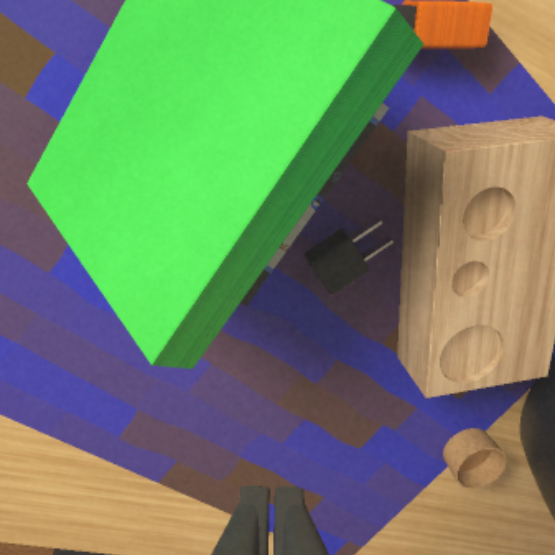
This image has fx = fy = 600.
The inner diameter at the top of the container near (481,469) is 3.3 cm.
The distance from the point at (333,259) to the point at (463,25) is 11.6 cm.
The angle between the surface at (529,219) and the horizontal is 0°.
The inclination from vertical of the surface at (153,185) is 30°.
